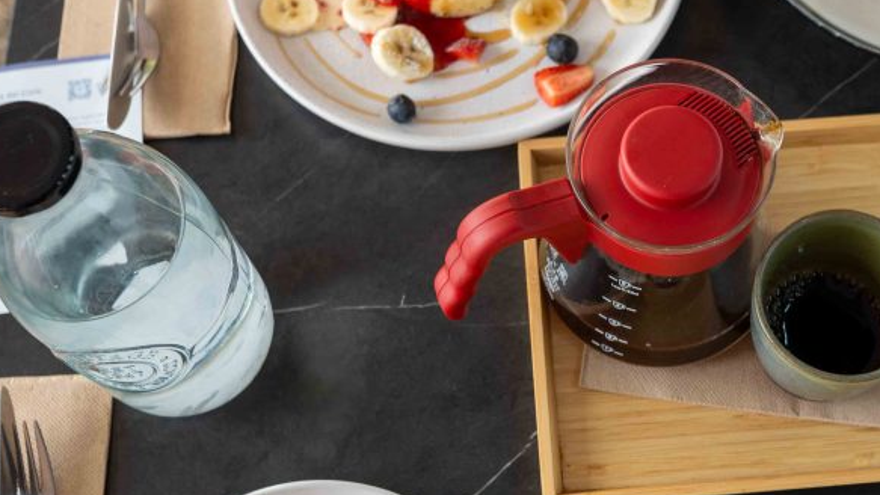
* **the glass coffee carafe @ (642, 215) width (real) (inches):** 7
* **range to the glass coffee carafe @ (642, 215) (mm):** 597
